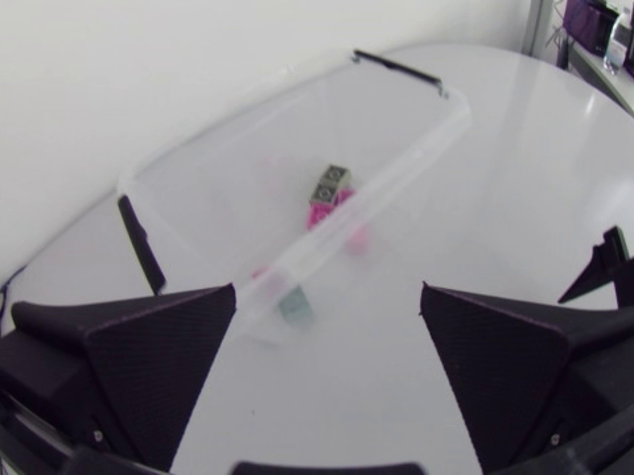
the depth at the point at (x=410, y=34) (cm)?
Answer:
63.2 centimetres
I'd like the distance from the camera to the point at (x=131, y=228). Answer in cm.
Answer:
18.7 centimetres
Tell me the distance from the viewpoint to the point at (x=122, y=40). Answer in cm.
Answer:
32.2 centimetres
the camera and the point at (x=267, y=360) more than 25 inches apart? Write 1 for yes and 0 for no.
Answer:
0
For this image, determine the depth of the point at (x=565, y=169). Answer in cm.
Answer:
37.1 centimetres
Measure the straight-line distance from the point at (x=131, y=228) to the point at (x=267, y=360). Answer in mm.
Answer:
197 millimetres
